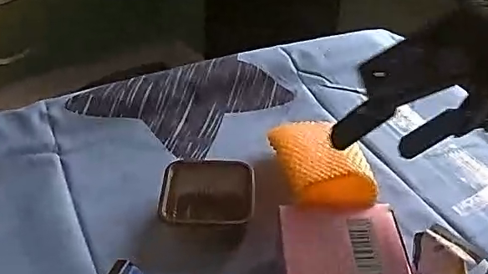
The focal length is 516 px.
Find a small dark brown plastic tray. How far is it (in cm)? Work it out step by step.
Position in the image: (206, 194)
Endpoints: (205, 226), (208, 160)
Apparent size = √((208 − 205)² + (226 − 160)²) = 66 px
Actual size ≈ 5.3 cm
Depth = focal length × actual size ÷ apparent size = 516 × 5.3 ÷ 66 = 41.4 cm
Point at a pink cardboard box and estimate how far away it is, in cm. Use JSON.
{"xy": [347, 271], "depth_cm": 29.6}
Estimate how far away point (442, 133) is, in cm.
37.4
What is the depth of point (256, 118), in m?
0.506
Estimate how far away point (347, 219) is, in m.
0.331
